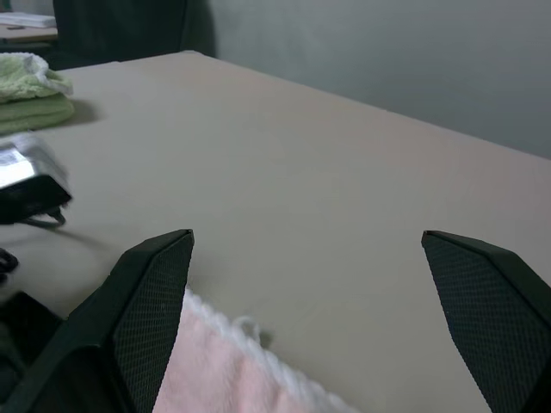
[request] Point x=266, y=397 nearer to the lens than point x=45, y=112? Answer yes or no.
[reply] yes
[request] Need to know the nearer one: point x=118, y=292 or point x=82, y=131.
[reply] point x=118, y=292
[request] I'd like the distance from the camera to point x=114, y=298.
[reply] about 6 cm
[request] Relative to the camera, is point x=185, y=261 farther off than point x=255, y=356? Answer yes or no.
[reply] no
